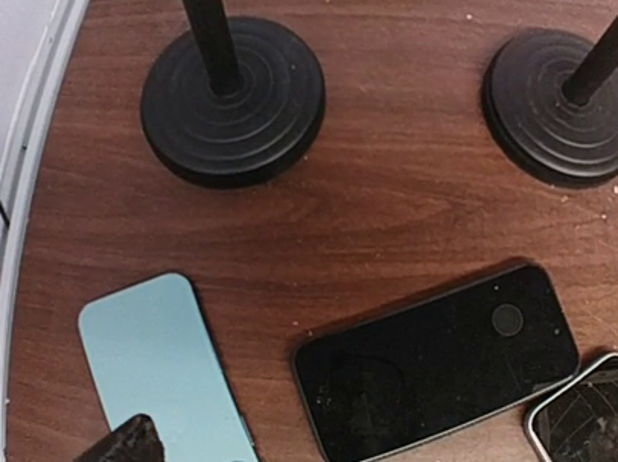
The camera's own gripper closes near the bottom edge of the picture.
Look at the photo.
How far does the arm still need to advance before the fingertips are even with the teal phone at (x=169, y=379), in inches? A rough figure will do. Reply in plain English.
The approach-axis offset between the TCP and the teal phone at (x=169, y=379) is 4 in.
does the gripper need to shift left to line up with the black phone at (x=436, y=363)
no
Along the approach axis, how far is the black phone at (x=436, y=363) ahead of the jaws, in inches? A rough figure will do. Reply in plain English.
To be level with the black phone at (x=436, y=363), the gripper must still advance 5 in.
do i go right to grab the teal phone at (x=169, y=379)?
no
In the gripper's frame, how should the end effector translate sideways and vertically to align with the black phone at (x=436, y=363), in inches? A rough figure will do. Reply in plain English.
The sideways and vertical offset from the gripper's axis to the black phone at (x=436, y=363) is 1 in to the right and 4 in down.
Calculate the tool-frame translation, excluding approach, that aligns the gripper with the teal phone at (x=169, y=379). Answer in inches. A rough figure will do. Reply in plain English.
To line the gripper up with the teal phone at (x=169, y=379) in its own frame, it should move 4 in to the left and 4 in down.
